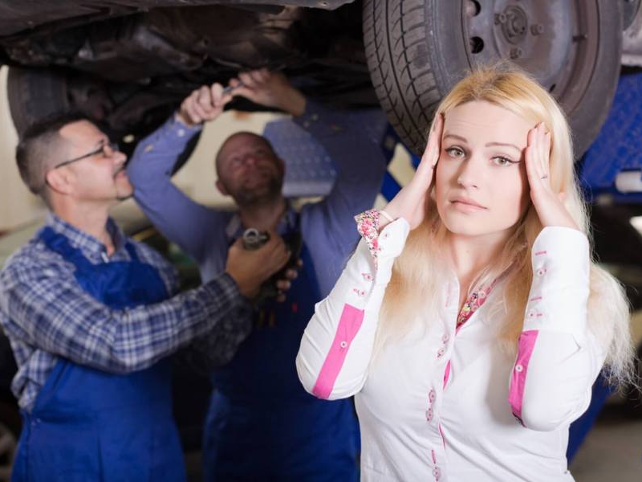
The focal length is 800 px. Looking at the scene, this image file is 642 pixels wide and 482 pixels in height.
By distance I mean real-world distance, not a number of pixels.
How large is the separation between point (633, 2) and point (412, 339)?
48.7 inches

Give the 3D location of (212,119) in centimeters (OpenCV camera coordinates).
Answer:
(-29, -32, 211)

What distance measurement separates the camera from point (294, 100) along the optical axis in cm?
212

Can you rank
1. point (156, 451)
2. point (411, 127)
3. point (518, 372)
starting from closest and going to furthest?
point (518, 372) → point (411, 127) → point (156, 451)

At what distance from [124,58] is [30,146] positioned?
34 cm

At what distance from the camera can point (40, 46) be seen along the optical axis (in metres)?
2.12

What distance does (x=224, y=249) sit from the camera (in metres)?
2.48

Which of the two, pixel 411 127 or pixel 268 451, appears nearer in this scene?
pixel 411 127

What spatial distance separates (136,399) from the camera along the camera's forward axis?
2.09 metres

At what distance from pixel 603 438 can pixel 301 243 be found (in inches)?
109

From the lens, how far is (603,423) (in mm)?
4604

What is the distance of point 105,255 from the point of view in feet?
6.95

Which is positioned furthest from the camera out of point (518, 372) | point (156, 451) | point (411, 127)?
point (156, 451)

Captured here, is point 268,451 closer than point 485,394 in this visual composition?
No

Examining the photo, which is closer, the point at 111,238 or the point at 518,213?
the point at 518,213

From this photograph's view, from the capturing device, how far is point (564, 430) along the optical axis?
4.05 feet

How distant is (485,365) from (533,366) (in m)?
0.11

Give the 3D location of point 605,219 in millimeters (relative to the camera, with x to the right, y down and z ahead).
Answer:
(1527, -114, 4333)

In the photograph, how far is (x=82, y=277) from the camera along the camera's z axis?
2.03 m

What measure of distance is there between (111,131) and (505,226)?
1709 millimetres

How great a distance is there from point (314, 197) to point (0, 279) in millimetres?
1570

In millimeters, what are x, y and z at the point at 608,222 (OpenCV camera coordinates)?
(1559, -98, 4377)

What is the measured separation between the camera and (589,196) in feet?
7.32
